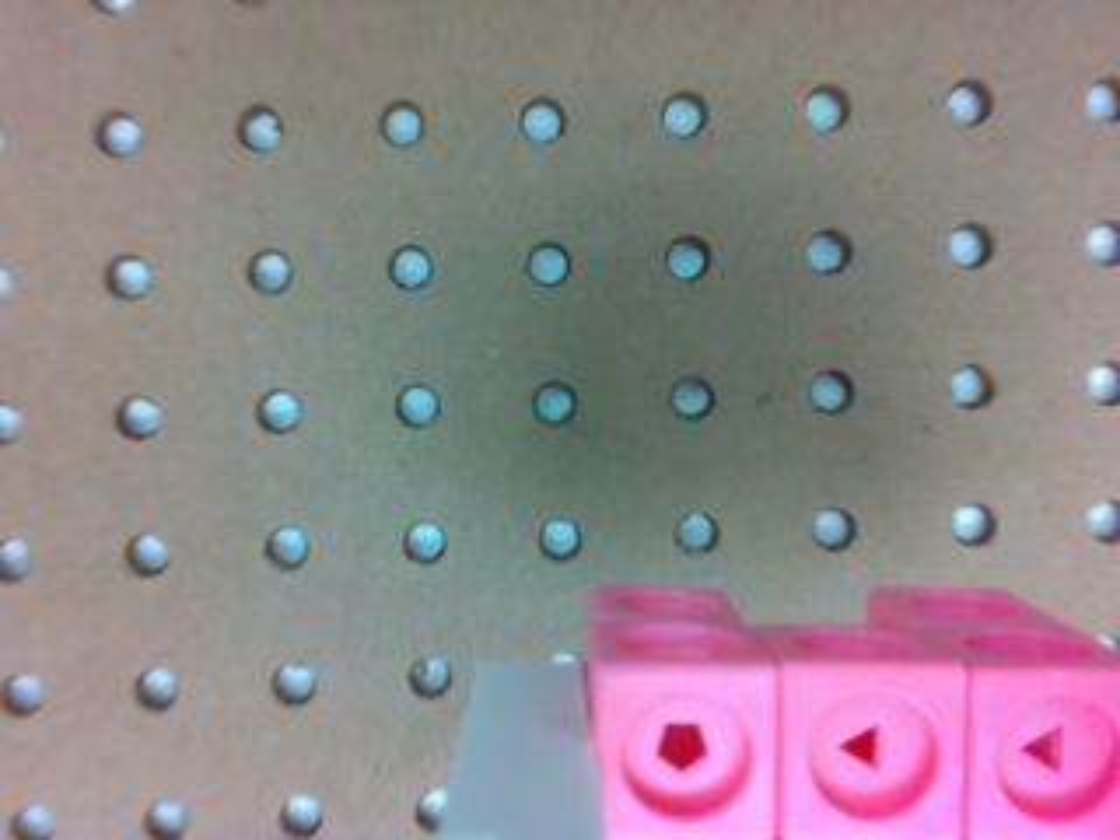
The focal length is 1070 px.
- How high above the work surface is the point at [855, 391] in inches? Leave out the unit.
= 0.0
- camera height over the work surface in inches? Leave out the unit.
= 7.7
